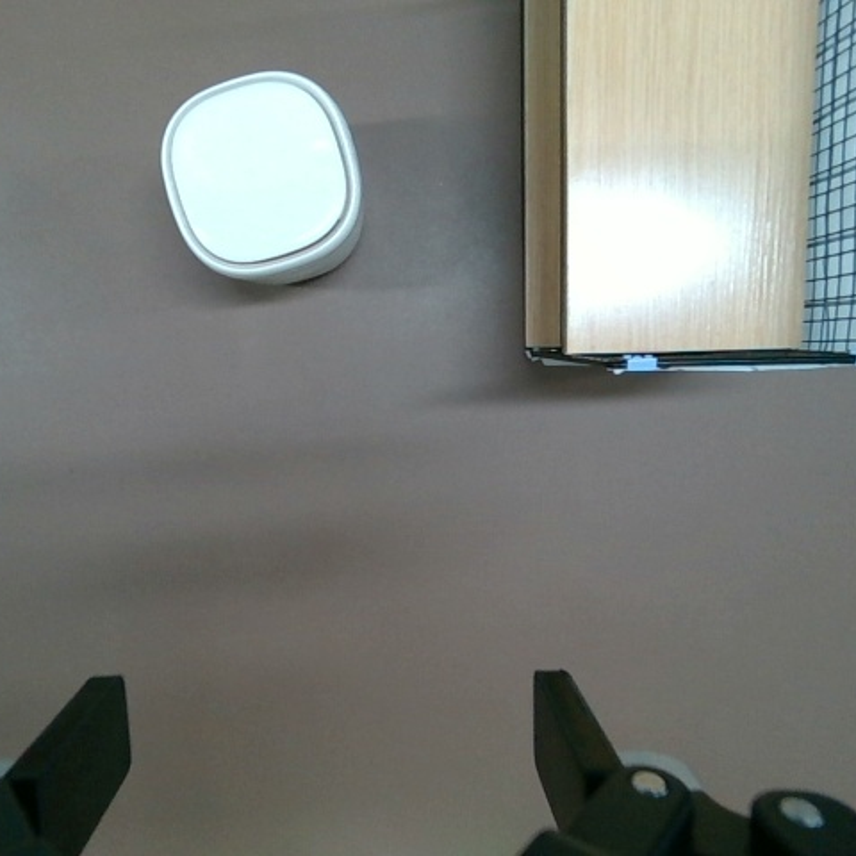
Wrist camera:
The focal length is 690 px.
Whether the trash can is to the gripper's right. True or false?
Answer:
False
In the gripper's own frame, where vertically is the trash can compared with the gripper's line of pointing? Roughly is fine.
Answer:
184 millimeters up
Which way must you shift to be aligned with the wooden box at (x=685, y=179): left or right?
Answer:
Right
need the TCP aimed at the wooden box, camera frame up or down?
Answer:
Up
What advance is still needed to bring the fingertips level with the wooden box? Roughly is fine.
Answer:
303 millimeters
